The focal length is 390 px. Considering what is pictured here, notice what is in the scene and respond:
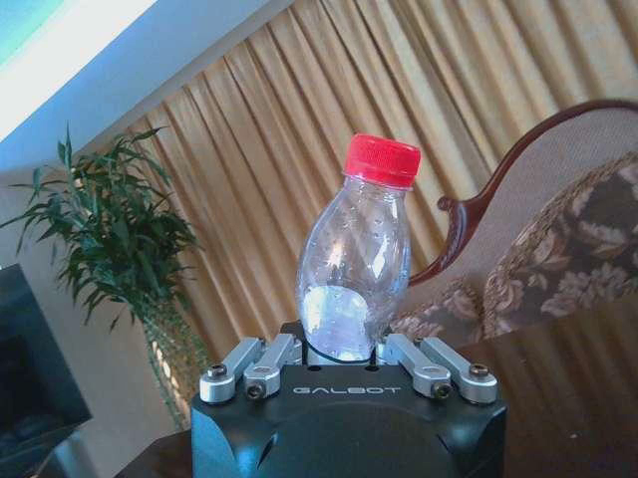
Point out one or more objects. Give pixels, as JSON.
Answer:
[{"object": "bottle", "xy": [359, 264]}]

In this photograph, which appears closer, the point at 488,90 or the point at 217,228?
the point at 488,90

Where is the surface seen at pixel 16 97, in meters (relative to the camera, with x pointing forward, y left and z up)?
(1.962, 1.512, 0.731)

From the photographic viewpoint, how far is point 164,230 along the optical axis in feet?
6.711

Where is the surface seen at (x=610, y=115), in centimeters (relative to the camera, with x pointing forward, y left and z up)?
(139.5, -106.6, 45.5)

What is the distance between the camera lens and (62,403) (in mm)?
2048

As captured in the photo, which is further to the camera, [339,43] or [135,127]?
[135,127]

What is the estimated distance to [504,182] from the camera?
156.1 centimetres

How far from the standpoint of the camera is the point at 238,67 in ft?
7.978

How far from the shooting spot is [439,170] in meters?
2.106

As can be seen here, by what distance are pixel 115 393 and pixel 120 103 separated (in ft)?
6.069

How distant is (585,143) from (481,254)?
1.763 ft

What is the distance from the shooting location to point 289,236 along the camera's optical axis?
250.1 cm

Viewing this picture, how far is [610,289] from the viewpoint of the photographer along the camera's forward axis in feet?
3.885

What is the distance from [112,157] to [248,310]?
4.164 ft

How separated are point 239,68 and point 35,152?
53.17 inches

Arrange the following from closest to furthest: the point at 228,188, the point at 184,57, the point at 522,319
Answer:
the point at 522,319 → the point at 184,57 → the point at 228,188

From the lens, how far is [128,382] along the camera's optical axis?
2.652 meters
